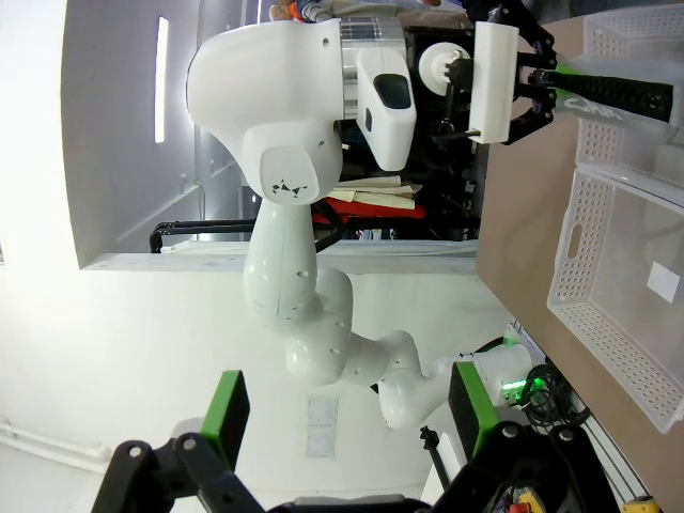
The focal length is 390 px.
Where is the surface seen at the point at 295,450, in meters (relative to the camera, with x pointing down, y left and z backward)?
(1.149, 0.295, -2.175)

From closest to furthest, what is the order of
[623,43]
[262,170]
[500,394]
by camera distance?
1. [262,170]
2. [623,43]
3. [500,394]

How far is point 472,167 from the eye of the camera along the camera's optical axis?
280.6 cm

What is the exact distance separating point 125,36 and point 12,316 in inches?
78.58

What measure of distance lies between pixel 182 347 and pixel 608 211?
6.494 ft

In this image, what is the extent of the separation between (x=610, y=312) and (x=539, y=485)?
504 millimetres

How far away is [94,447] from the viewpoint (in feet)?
7.085

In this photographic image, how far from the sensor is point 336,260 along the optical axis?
6.581 ft

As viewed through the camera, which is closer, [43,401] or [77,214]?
[77,214]

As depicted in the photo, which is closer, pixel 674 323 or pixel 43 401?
pixel 674 323

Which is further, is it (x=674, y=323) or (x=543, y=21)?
(x=543, y=21)

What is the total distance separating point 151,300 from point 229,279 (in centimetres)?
45.7

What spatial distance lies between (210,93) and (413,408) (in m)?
0.749

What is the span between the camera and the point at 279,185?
332mm

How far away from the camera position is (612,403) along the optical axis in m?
0.438

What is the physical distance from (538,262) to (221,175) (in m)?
4.532

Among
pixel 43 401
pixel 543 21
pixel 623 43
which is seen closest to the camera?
pixel 623 43

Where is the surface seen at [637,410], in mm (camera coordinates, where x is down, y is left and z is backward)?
(198, -392, -385)

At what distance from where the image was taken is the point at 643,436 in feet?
1.187

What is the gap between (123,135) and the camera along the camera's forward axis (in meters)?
2.244

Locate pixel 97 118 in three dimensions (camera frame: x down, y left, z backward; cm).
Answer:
(-87.1, 148.6, -190.4)

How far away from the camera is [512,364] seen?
0.886m

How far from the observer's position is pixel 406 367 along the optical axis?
0.844 metres
